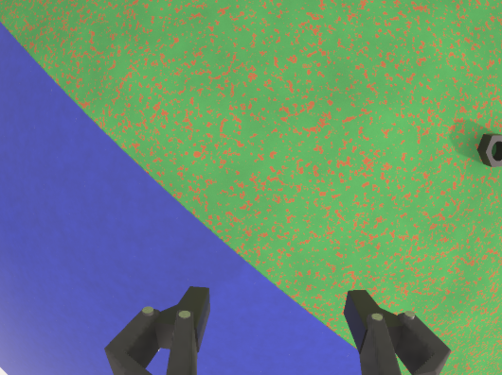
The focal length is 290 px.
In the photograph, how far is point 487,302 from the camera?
0.220 metres

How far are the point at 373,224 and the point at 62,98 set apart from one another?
147.9cm

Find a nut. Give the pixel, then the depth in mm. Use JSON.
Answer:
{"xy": [499, 152], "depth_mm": 181}

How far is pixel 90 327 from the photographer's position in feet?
5.109

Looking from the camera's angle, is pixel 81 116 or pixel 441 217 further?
pixel 81 116

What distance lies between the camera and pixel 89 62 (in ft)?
0.706

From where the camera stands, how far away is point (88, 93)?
22.3cm

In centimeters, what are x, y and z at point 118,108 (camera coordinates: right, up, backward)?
(-11.2, 6.8, -22.3)

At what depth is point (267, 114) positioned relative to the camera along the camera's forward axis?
20.9 centimetres

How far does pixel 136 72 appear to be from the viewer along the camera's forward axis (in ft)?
0.698

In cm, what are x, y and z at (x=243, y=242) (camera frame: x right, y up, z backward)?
(-0.6, -4.5, -23.8)

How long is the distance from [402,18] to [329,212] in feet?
0.539

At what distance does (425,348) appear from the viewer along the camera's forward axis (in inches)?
3.14

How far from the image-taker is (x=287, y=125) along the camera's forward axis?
20.9 cm

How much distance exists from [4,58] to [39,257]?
125.1 cm

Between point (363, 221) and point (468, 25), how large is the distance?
0.191 metres
